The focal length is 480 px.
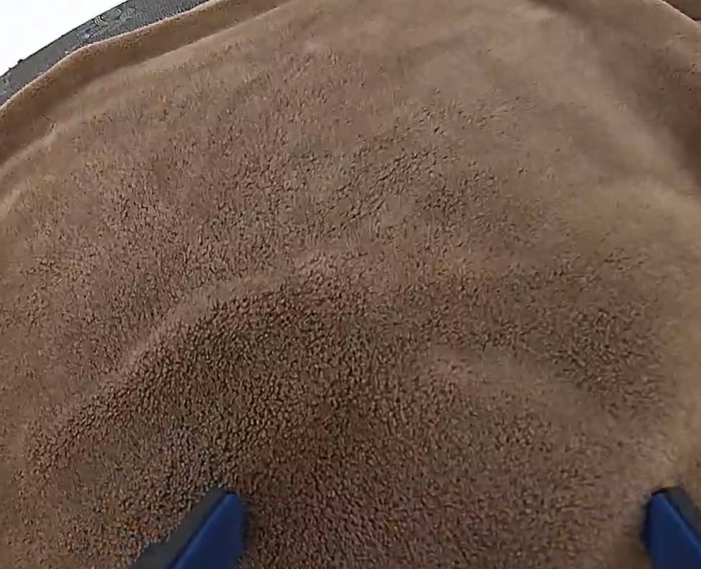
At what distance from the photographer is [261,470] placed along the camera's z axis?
12.2 centimetres

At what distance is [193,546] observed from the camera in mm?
87

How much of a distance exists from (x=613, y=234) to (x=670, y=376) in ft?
0.162

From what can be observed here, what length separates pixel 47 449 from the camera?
130 millimetres

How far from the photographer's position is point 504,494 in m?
0.109

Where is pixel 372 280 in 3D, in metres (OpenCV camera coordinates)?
(0.006, -0.001, 0.141)

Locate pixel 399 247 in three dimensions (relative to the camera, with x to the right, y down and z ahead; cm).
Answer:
(1.5, -1.1, 14.7)

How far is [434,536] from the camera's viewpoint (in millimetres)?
107

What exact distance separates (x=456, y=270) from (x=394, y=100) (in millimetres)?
85

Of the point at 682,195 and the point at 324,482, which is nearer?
the point at 324,482

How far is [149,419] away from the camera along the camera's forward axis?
0.132 m

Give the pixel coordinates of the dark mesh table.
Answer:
[88, 24]

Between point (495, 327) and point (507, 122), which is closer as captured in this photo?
point (495, 327)

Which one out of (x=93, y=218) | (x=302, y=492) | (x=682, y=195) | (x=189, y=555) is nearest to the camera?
(x=189, y=555)

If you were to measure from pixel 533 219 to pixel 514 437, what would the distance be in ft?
0.231

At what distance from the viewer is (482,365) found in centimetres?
12.7

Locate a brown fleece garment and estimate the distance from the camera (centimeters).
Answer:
(436, 260), 14.3 centimeters

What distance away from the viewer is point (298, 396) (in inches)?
5.09

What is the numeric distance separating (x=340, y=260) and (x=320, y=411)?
1.82 inches
